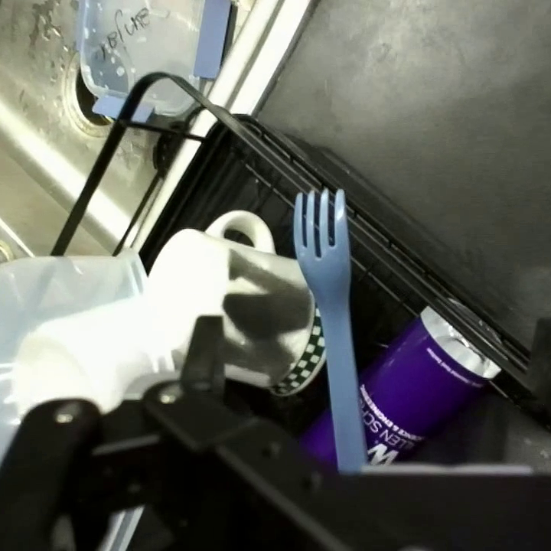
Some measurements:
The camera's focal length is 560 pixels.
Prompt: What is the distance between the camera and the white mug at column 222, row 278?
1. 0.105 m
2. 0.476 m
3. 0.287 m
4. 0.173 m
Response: 3

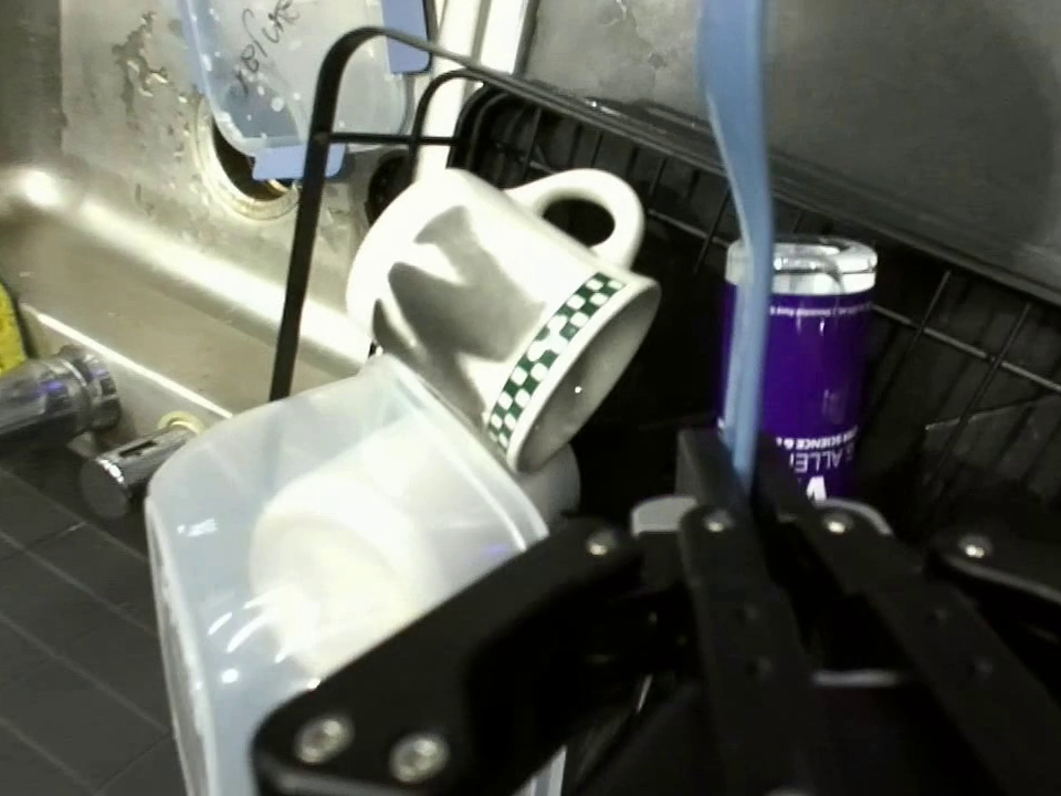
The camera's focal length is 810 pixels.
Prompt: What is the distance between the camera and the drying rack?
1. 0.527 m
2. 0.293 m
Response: 2

